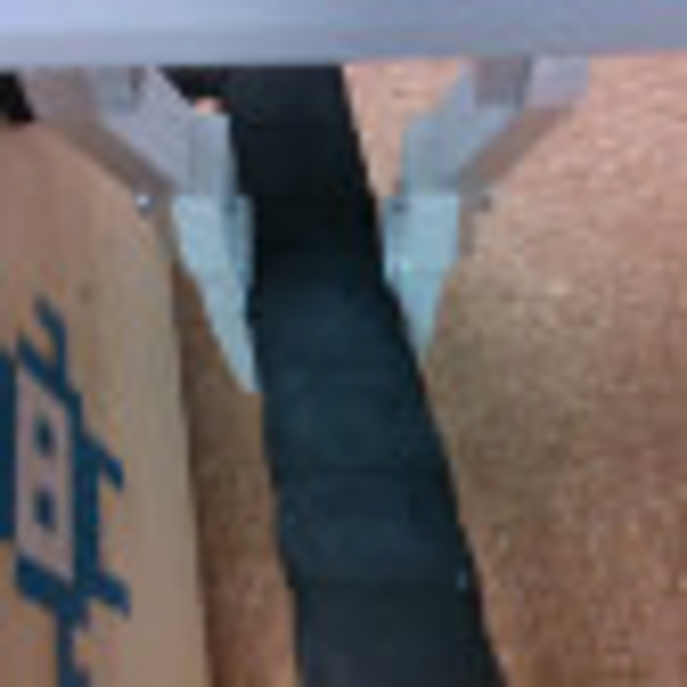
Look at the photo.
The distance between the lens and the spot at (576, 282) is 326 mm.
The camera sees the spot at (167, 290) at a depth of 326 mm.
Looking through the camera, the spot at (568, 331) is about 316 mm away.
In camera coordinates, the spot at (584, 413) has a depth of 300 mm.
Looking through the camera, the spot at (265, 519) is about 298 mm away.
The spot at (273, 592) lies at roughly 284 mm from the camera.
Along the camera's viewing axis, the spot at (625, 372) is 305 mm out.
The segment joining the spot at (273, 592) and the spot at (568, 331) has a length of 140 mm.
